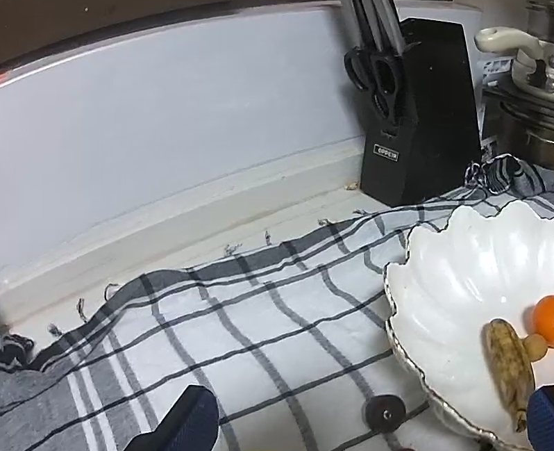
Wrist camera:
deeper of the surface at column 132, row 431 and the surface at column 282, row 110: surface at column 282, row 110
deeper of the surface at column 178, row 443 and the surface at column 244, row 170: surface at column 244, row 170
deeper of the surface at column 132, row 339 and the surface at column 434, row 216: surface at column 434, row 216
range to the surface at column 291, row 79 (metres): 0.503
